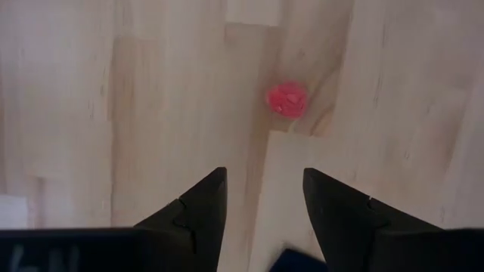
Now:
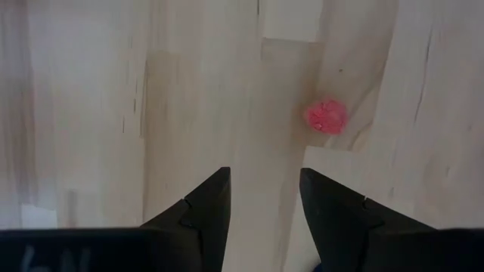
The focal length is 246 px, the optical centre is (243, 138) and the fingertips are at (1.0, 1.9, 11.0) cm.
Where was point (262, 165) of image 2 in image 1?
[226, 149]
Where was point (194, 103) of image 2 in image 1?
[160, 88]
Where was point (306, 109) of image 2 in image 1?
[267, 92]
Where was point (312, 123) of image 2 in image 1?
[273, 106]
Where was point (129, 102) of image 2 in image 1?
[96, 88]
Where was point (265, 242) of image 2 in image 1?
[232, 226]
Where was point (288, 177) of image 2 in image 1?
[252, 161]
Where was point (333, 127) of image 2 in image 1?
[295, 110]
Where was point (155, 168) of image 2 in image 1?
[122, 154]
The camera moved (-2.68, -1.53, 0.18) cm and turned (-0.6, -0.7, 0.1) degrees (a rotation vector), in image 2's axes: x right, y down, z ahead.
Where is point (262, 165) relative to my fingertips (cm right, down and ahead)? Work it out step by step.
In image 1: (226, 149)
Lens distortion: small
With the camera's turn undone = (226, 149) rotated by (0.6, 0.7, -0.1) degrees = (229, 146)
Disparity in x = 229 − 262 = -33 px
Pixels from centre = 229 − 243 = -14 px
Depth = (focal length × move right − pixels from centre × move ahead) / disparity = (246 × (-2.68) − (-14) × 0.18) / (-33) = (-659.28 − (-2.52)) / (-33) = -656.76 / (-33) = 19.9 cm
Right of the camera = (x − centre x) × depth / focal length = (262 − 243) × 19.9 / 246 = 1.5 cm
Down from the camera = (y − centre y) × depth / focal length = (165 − 138) × 19.9 / 246 = 2.2 cm
From the fingertips = (right, down, depth) − fingertips = (1.5, 2.2, 19.9) − (1.0, 1.9, 11.0) = (0.5, 0.3, 8.9) cm
If I closed now, would that point be between the fingertips? no
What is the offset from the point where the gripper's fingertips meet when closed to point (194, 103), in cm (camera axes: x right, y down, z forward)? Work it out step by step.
In image 1: (160, 88)
Lens distortion: small
With the camera's turn undone = (160, 88) rotated by (0.6, 0.7, -0.1) degrees = (163, 86)
Disparity in x = 163 − 194 = -31 px
Pixels from centre = 163 − 243 = -80 px
Depth = (focal length × move right − pixels from centre × move ahead) / disparity = (246 × (-2.68) − (-80) × 0.18) / (-31) = (-659.28 − (-14.4)) / (-31) = -644.88 / (-31) = 20.8 cm
Right of the camera = (x − centre x) × depth / focal length = (194 − 243) × 20.8 / 246 = -4.1 cm
Down from the camera = (y − centre y) × depth / focal length = (103 − 138) × 20.8 / 246 = -3.0 cm
From the fingertips = (right, down, depth) − fingertips = (-4.1, -3.0, 20.8) − (1.0, 1.9, 11.0) = (-5.1, -4.9, 9.8) cm
If I closed now, would that point be between the fingertips? no
